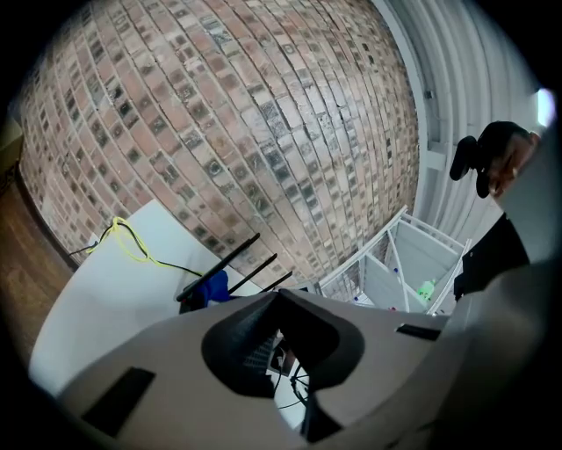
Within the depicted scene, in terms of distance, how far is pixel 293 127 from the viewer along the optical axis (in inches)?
16.23

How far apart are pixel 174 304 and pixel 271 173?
1.584 ft

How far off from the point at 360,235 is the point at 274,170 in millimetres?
784

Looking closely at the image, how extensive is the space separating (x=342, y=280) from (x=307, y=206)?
0.931m

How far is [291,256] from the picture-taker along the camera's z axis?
2.290 feet

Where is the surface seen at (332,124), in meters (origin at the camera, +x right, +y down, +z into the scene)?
(0.211, -0.414, 0.452)

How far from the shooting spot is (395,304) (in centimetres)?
80.3

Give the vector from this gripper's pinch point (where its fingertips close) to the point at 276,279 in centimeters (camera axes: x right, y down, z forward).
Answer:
(-3.7, 27.4, 63.4)

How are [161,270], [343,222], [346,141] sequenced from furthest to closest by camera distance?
[343,222]
[346,141]
[161,270]

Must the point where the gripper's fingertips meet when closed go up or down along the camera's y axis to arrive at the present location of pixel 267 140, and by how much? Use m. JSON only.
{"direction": "up", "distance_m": 0.340}

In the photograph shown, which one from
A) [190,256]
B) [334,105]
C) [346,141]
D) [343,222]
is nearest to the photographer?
[190,256]

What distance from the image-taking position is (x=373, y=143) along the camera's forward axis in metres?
0.569

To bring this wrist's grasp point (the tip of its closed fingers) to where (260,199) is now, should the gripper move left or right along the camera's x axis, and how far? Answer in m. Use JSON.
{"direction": "left", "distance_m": 0.087}

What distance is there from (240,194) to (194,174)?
0.553 feet

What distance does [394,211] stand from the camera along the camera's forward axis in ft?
3.186

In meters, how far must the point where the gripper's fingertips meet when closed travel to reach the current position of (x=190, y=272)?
0.359

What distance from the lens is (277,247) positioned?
24.94 inches

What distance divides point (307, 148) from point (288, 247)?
45.6 cm

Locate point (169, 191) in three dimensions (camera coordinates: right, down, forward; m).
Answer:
(-0.372, -0.110, 0.357)

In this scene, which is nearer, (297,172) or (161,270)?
(161,270)

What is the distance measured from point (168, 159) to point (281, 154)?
380 millimetres

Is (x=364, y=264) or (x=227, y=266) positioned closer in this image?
(x=227, y=266)

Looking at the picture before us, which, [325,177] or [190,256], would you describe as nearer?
[190,256]

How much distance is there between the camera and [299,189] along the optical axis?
0.536 meters

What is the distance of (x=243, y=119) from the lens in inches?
13.70

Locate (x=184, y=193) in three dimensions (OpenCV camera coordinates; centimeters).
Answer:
(-32.3, -10.3, 38.3)

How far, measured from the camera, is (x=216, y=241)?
0.502 meters
